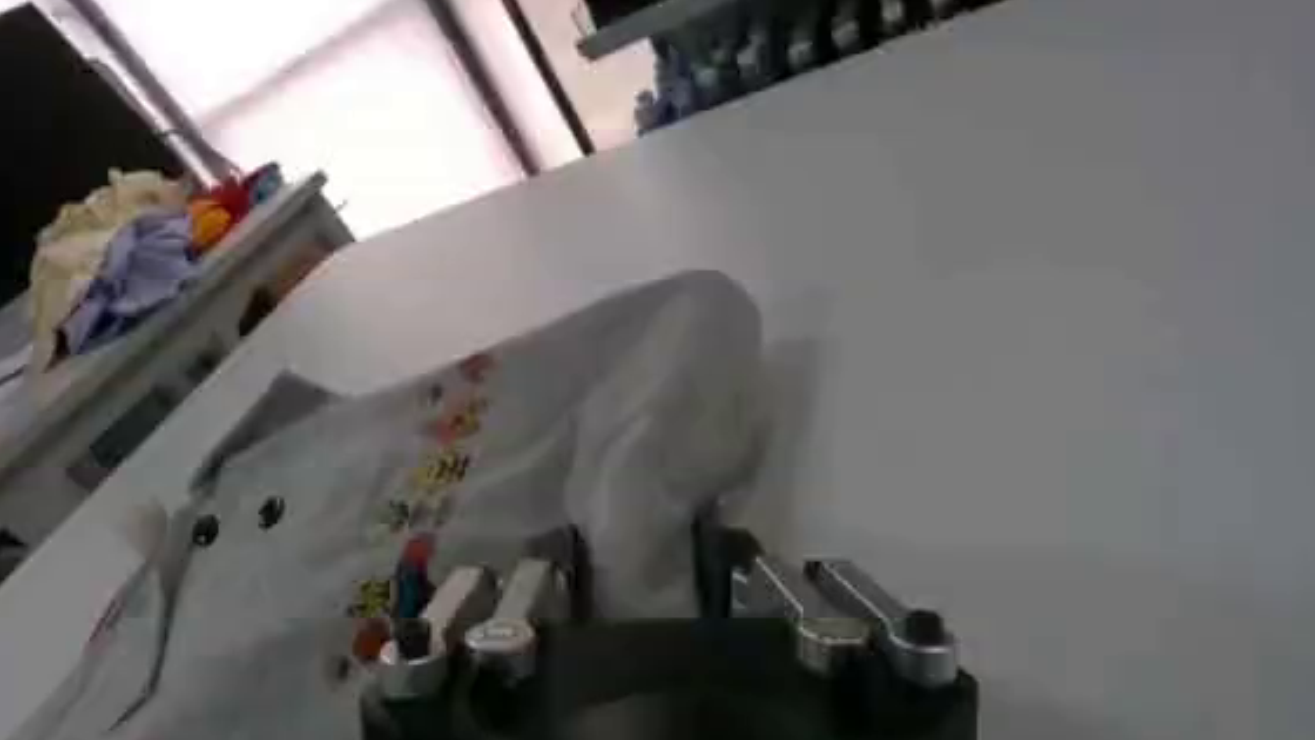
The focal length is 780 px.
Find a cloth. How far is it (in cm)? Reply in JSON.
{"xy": [149, 266], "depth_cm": 104.1}
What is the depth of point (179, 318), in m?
1.02
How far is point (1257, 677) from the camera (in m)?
0.14
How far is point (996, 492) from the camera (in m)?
0.20
